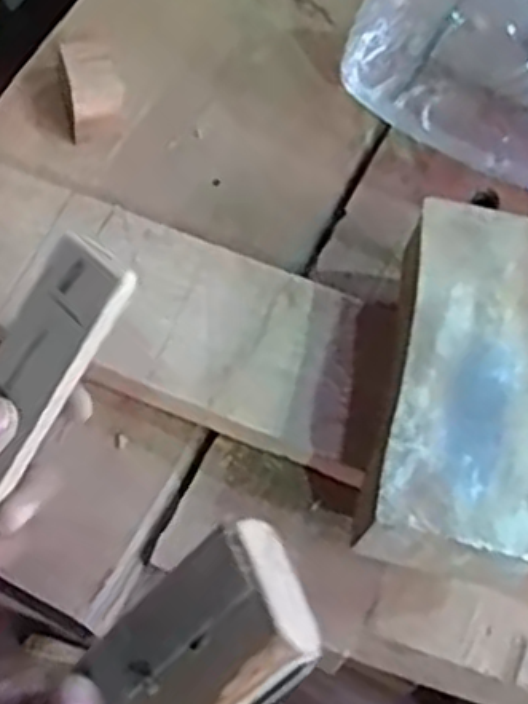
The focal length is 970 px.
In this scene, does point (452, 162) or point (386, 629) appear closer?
point (386, 629)

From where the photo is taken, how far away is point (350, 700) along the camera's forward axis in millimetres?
653

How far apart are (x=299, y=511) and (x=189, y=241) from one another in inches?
5.62

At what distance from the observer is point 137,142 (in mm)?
530

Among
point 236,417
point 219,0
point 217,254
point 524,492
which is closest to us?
point 524,492

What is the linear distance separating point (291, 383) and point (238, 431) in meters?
0.033

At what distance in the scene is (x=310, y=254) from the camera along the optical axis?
0.508 meters

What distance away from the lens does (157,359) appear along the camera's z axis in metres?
0.440

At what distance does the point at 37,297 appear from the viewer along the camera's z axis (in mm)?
314

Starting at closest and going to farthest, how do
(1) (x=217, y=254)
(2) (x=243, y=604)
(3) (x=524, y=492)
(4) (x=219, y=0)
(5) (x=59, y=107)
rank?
(2) (x=243, y=604) < (3) (x=524, y=492) < (1) (x=217, y=254) < (5) (x=59, y=107) < (4) (x=219, y=0)

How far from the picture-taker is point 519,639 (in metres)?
0.420

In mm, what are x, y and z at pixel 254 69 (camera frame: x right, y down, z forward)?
(-7, -157, 565)

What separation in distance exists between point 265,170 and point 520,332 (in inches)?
6.88

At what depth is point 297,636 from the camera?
0.274 metres

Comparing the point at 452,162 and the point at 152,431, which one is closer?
the point at 152,431

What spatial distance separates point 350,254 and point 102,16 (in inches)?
7.94

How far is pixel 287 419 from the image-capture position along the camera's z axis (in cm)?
43.7

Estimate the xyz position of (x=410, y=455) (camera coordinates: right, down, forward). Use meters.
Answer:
(0.057, 0.041, 0.388)

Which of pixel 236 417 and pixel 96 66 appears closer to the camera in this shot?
pixel 236 417

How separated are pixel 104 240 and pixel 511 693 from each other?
0.902 ft

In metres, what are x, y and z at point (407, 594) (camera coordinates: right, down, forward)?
(0.062, 0.105, 0.422)

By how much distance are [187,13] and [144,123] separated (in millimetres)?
86

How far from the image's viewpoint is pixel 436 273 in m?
0.434
